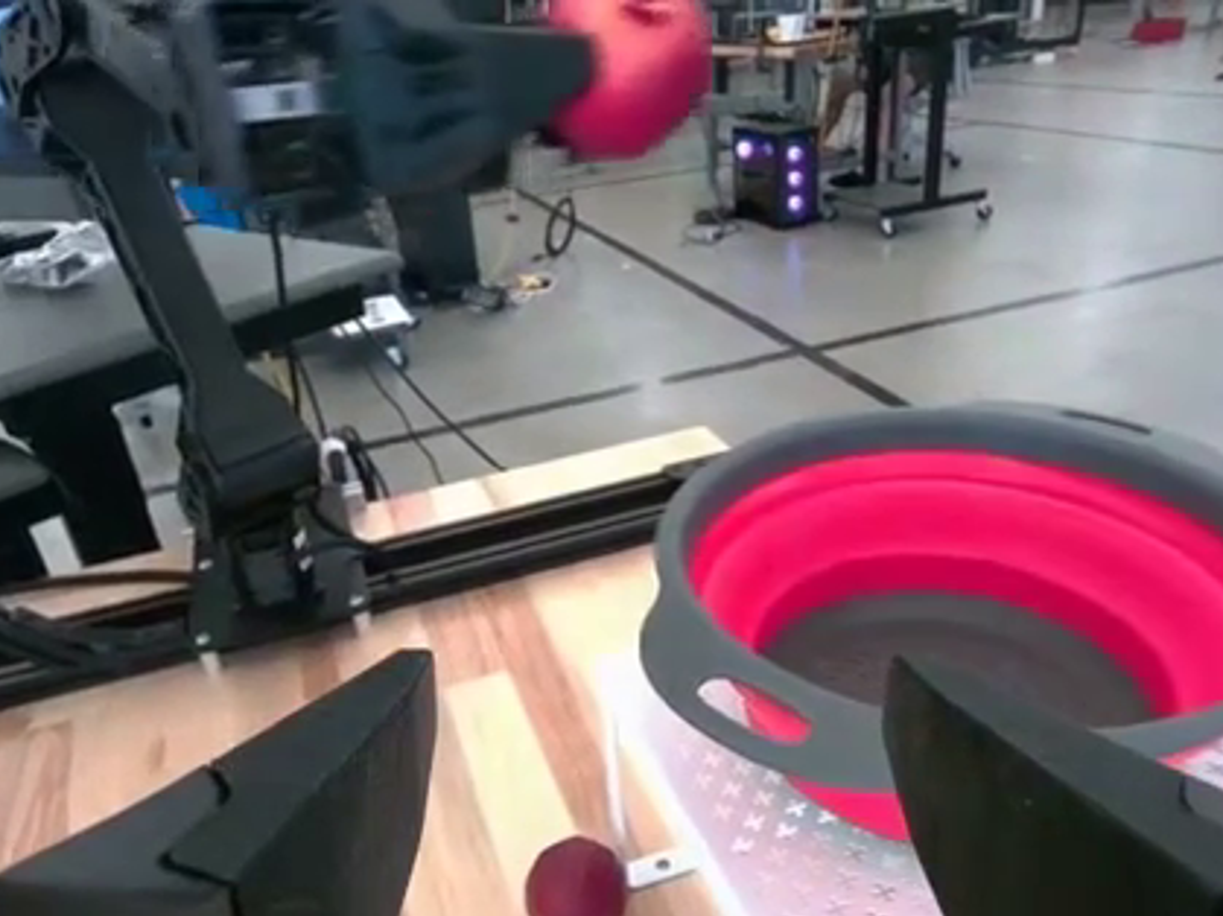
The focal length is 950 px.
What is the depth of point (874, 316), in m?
3.609
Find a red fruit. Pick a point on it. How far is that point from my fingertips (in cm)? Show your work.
Where the fingertips would meet: at (663, 686), depth ≈ 10.9 cm
Red fruit: at (576, 879), depth ≈ 42.5 cm
Forward = object depth - fingertip depth = 42.5 - 10.9 = 31.6 cm
Right of the fingertips ≈ -0.8 cm
Down from the fingertips ≈ 14.1 cm
Straight-line distance = √(forward² + right² + down²) = √(31.6² + (-0.8)² + 14.1²) = 34.6 cm
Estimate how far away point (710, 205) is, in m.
5.250
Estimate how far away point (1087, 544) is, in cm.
35.8
